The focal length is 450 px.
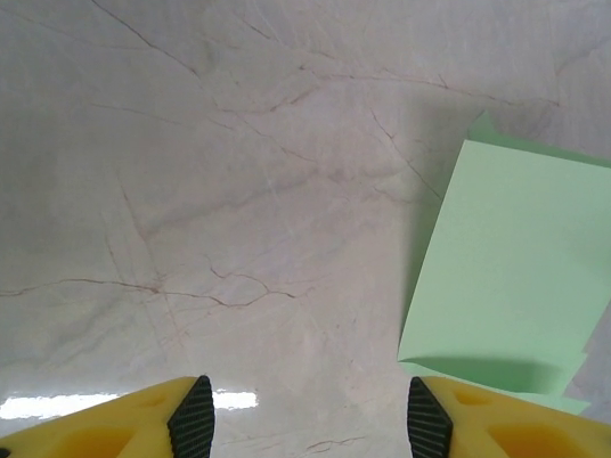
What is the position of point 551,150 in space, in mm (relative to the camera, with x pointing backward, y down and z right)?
(-178, -31, 98)

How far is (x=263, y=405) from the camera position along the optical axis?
167 millimetres

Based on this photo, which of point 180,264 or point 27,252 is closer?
point 27,252

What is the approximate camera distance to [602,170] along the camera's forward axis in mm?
176

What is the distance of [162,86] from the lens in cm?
13.1

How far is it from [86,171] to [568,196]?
178 millimetres

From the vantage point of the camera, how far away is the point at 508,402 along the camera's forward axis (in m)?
0.075

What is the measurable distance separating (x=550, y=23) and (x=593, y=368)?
247 mm

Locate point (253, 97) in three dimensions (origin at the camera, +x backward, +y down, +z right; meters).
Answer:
(-0.147, -0.043, -0.017)

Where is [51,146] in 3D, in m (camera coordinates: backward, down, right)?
(-0.117, -0.022, -0.067)

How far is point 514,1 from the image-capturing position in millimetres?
217

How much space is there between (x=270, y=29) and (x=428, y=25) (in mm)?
76

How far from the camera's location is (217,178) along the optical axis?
0.144m

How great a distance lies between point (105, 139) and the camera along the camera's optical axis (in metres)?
0.124

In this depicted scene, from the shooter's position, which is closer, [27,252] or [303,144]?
[27,252]

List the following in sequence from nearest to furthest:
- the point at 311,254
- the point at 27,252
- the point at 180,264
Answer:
the point at 27,252, the point at 180,264, the point at 311,254

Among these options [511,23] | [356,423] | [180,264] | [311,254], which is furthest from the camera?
[511,23]

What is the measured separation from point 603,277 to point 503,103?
9.5cm

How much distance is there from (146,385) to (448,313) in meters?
0.133

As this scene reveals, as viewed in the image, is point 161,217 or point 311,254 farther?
point 311,254

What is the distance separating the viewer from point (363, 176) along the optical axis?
0.584 feet

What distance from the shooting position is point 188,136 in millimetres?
137

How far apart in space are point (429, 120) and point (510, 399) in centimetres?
14.3
